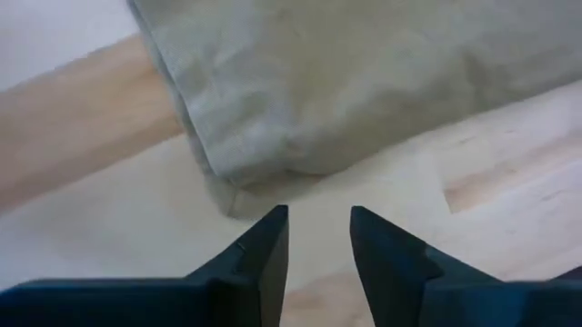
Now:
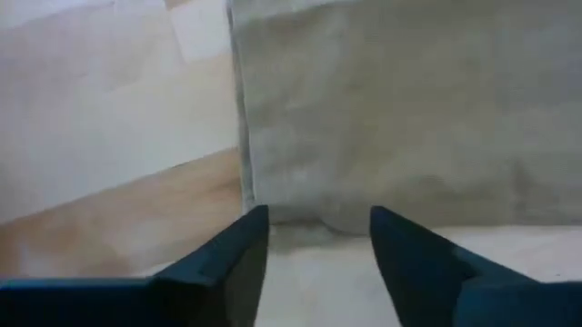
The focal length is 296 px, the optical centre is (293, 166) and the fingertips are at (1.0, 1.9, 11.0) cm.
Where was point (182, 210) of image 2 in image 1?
[112, 105]
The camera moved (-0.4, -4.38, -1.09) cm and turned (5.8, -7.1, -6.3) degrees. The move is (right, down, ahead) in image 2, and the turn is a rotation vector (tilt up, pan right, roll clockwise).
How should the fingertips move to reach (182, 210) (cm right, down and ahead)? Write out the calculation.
Match in image 1: (112, 105)
Lens distortion: small
Corrected for the turn = (112, 105) rotated by (-5.8, 7.1, 6.3) degrees = (167, 123)
Parallax in y = 123 − 210 = -87 px
Pixels from centre = 123 − 166 = -43 px
Depth = (focal length × move down − pixels from centre × move ahead) ÷ parallax = (296 × (-4.38) − (-43) × (-1.09)) ÷ (-87) = (-1296.48 − 46.87) ÷ (-87) = -1343.35 ÷ (-87) = 15.4 cm
Right of the camera = (x − centre x) × depth ÷ focal length = (182 − 293) × 15.4 ÷ 296 = -5.8 cm
Down from the camera = (y − centre y) × depth ÷ focal length = (210 − 166) × 15.4 ÷ 296 = 2.3 cm
Offset = (right, down, depth) − fingertips = (-5.8, 2.3, 15.4) − (1.0, 1.9, 11.0) = (-6.8, 0.4, 4.4) cm
Between the fingers? no
